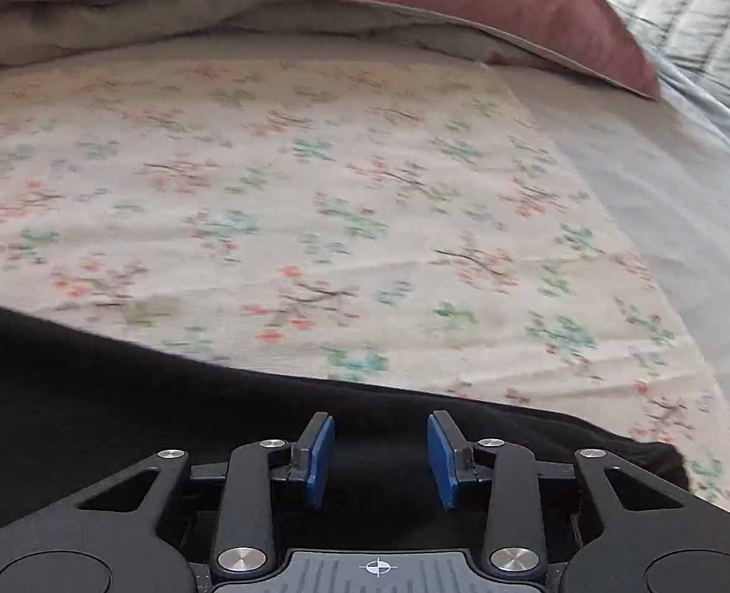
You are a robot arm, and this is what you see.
Taking depth into account, the spot at pixel (667, 33) and the spot at pixel (232, 574) are 1216 millimetres apart.
Taking depth into account, the spot at pixel (63, 283) and the spot at pixel (575, 301) are 294 millimetres apart.
Taking depth into account, the spot at pixel (61, 407) and the spot at pixel (492, 230) are 261 millimetres apart.
The estimated depth of the spot at pixel (61, 407) from the camera is 145 millimetres.
Checking the spot at pixel (575, 301) against the spot at pixel (328, 22), the one with less depth is the spot at pixel (575, 301).
Between the spot at pixel (63, 283) and the spot at pixel (667, 33), the one that lies farther from the camera is the spot at pixel (667, 33).
